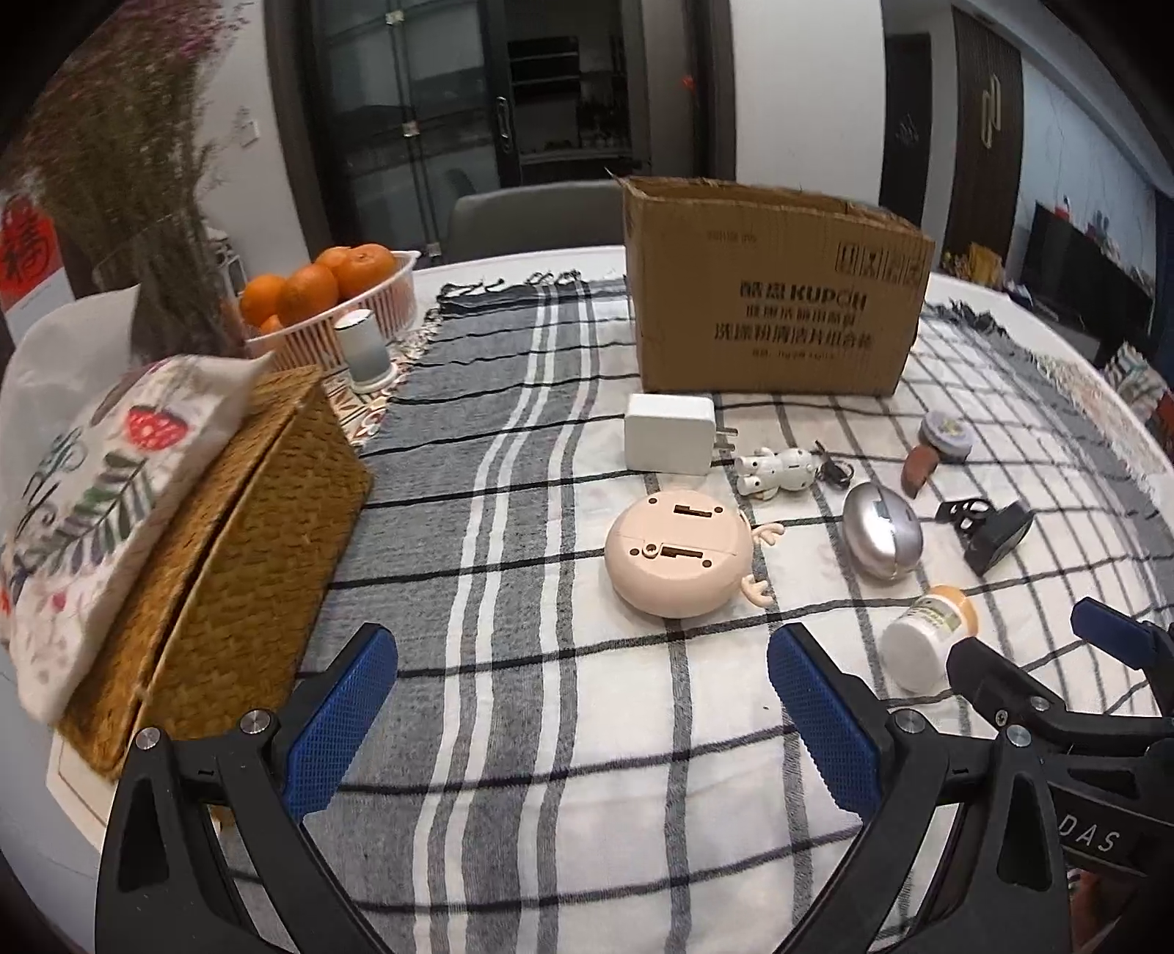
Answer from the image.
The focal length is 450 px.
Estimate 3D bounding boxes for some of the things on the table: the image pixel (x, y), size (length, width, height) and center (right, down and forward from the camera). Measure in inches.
silver computer mouse: [883, 536], [2.2, 1.8, 1.1], [6.5, 1.2, 8.5] in
white panda figurine: [761, 475], [2.0, 0.8, 1.0], [4.5, -0.1, 10.2] in

